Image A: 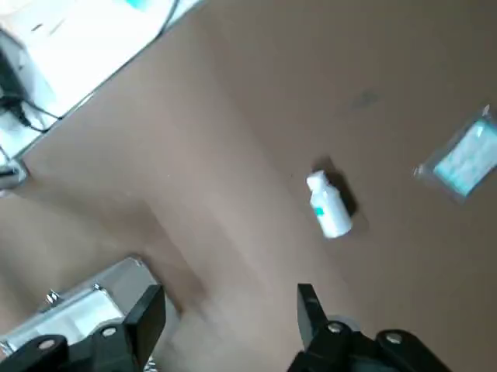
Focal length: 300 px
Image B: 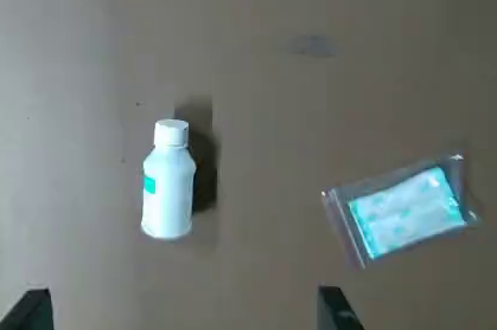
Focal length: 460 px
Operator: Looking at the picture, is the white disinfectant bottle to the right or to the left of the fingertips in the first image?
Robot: Right
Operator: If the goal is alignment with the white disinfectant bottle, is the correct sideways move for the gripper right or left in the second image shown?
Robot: Left
